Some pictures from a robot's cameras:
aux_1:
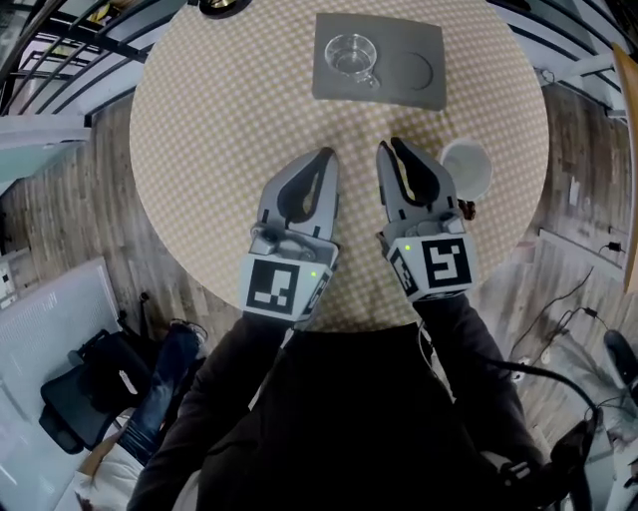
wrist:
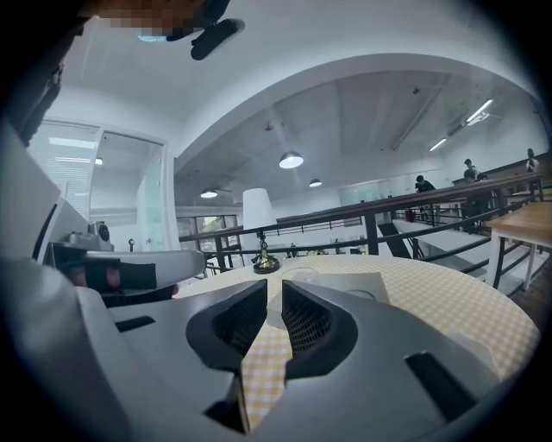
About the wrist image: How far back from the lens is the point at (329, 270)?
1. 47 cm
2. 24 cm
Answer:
1
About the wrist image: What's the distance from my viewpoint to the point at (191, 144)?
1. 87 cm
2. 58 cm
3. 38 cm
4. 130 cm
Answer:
4
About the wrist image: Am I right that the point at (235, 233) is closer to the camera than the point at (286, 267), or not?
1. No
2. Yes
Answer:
1
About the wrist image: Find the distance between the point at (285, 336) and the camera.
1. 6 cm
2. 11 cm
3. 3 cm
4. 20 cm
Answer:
4
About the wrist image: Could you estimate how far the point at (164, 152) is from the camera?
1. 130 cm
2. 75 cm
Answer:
1
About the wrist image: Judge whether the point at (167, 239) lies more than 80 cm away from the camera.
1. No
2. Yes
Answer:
2
